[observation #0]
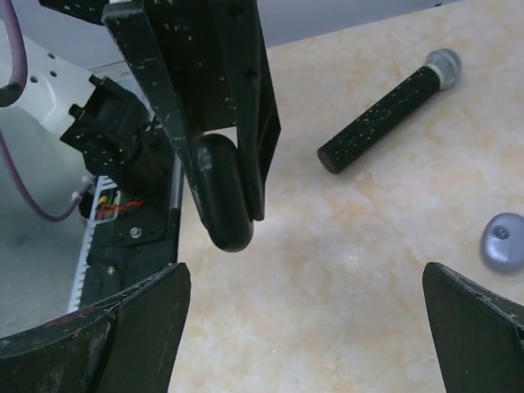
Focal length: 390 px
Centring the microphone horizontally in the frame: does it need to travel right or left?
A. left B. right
A.
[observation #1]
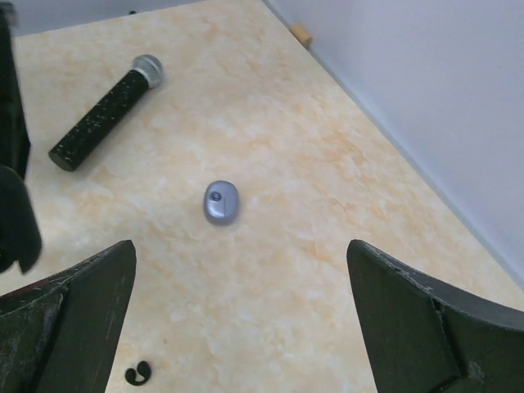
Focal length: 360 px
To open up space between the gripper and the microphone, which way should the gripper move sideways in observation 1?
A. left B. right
B.
